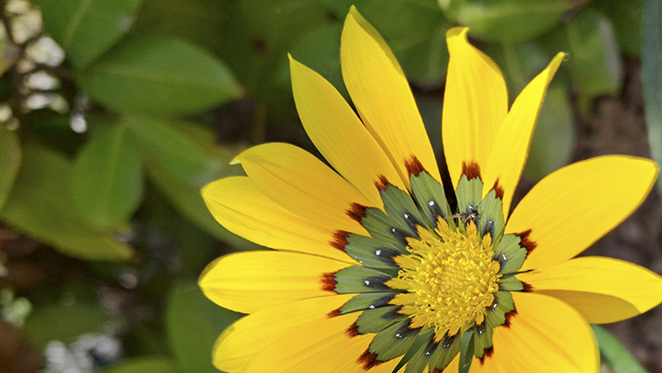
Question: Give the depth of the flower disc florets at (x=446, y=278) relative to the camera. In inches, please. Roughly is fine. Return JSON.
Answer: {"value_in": 5}

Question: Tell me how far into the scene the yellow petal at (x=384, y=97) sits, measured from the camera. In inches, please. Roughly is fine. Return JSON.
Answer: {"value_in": 4}

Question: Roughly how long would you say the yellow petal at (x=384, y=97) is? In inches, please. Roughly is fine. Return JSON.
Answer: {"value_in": 1}

